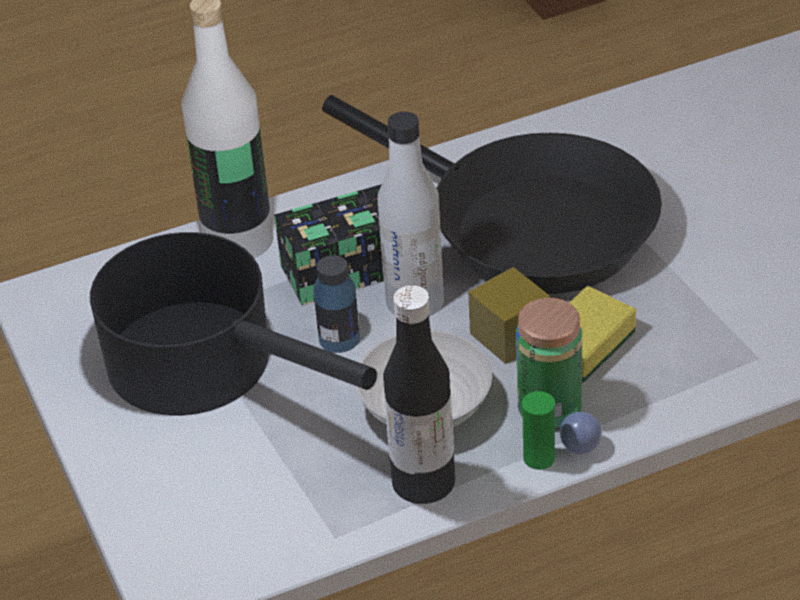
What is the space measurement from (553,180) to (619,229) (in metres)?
0.109

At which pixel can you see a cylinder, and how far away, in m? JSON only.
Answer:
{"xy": [538, 430], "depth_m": 1.878}

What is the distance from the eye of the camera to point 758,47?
2.401m

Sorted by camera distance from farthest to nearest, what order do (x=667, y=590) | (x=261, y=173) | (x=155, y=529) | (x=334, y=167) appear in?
(x=334, y=167) > (x=667, y=590) > (x=261, y=173) > (x=155, y=529)

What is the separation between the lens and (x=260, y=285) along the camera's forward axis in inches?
78.18

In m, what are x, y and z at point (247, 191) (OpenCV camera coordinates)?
(-0.158, -0.112, 2.104)

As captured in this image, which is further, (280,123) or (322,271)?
(280,123)

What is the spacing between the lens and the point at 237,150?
6.775 feet

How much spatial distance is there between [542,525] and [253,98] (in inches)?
46.41

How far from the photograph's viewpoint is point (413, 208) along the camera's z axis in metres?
1.983

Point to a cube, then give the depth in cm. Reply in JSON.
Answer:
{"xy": [500, 311], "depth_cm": 199.5}

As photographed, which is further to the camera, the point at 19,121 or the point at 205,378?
the point at 19,121

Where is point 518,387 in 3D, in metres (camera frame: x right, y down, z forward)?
(0.113, 0.083, 1.940)

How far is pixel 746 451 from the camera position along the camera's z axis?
10.272ft

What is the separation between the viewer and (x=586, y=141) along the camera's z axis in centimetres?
221.5

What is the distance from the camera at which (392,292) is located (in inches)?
81.28

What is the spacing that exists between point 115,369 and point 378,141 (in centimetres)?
42.3

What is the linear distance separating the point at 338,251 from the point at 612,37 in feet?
6.600

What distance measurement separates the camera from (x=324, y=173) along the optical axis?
12.147 feet
